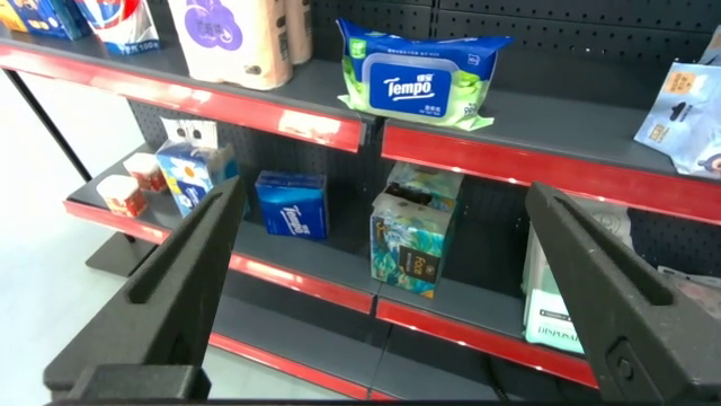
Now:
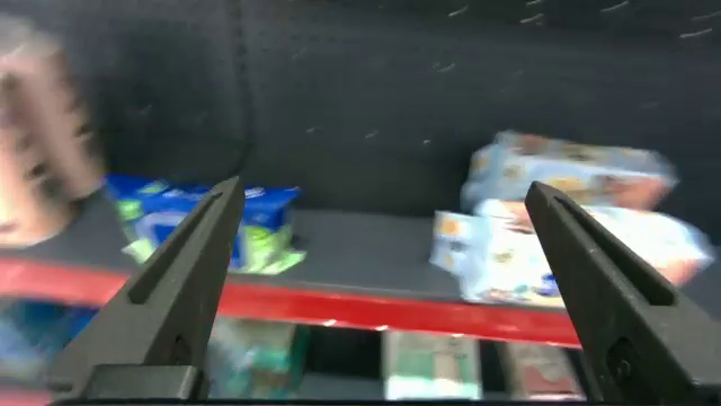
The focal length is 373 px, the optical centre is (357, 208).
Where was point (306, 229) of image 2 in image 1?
[496, 103]
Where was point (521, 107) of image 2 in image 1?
out of view
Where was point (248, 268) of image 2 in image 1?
[447, 119]
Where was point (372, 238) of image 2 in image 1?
[563, 117]
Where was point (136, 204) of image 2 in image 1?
[363, 44]
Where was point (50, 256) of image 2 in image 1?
[279, 97]
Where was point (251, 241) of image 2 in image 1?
[457, 89]
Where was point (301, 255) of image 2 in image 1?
[491, 120]
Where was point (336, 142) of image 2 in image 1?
[515, 46]
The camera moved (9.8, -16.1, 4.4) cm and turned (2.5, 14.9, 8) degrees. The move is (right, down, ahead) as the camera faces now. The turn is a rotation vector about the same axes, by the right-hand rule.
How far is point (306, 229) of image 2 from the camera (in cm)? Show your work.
Match in image 1: (496, 103)
Lens distortion: small
Without the rotation = (496, 103) rotated by (-2.5, -14.9, -8) degrees = (379, 115)
Parallax in y = 115 − 229 = -114 px
Pixels from centre = 115 − 208 = -93 px
Depth = (focal length × move down − pixels from centre × move ahead) ÷ parallax = (373 × (-16.1) − (-93) × 4.4) ÷ (-114) = (-6005.3 − (-409.2)) ÷ (-114) = -5596.1 ÷ (-114) = 49.1 cm
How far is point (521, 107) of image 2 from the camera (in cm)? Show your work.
Match in image 1: out of view, so can't triangulate
Estimated depth ≈ 59.9 cm
